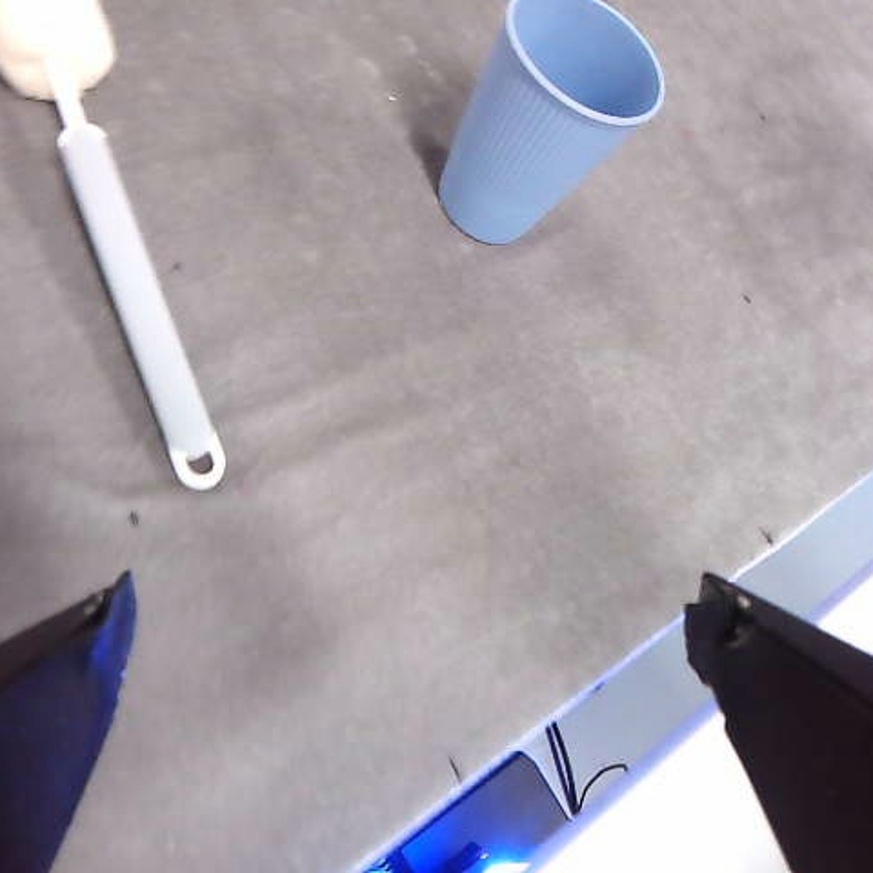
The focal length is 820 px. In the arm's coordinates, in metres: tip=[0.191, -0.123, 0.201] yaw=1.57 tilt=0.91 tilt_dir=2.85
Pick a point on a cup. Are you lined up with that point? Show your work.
Cup: pixel (579, 59)
Where the gripper would land if it went straight down: (227, 761)
Gap right in the picture ≈ 0.135 m
Gap up in the picture ≈ 0.339 m
Picture right, in the arm's axes = (cos(yaw), sin(yaw)) = (cos(1.57), sin(1.57)) = (0.001, 1.000)
Picture up, in the arm's axes = (-sin(yaw), cos(yaw)) = (-1.000, 0.001)
Move = gap right * picture right + gap up * picture up = 0.135 * (0.001, 1.000) + 0.339 * (-1.000, 0.001) = (-0.339, 0.135) m
Goal = tip + move = (0.191, -0.123) + (-0.339, 0.135) = (-0.148, 0.012) m
Distance to move = sqrt((-0.339)^2 + 0.135^2) = 0.365 m
Lined up (within 0.02 m)? 0.365 >= 0.02, so no
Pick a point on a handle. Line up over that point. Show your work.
Handle: pixel (106, 210)
Where the gripper would land if it went straight down: (227, 761)
Gap right in the picture ≈ -0.076 m
Gap up in the picture ≈ 0.215 m
Picture right, in the arm's axes = (cos(yaw), sin(yaw)) = (cos(1.57), sin(1.57)) = (0.001, 1.000)
Picture up, in the arm's axes = (-sin(yaw), cos(yaw)) = (-1.000, 0.001)
Move = gap right * picture right + gap up * picture up = -0.076 * (0.001, 1.000) + 0.215 * (-1.000, 0.001) = (-0.215, -0.076) m
Goal = tip + move = (0.191, -0.123) + (-0.215, -0.076) = (-0.024, -0.199) m
Distance to move = sqrt((-0.215)^2 + (-0.076)^2) = 0.228 m
Already lined up (within 0.02 m)? 0.228 >= 0.02, so no
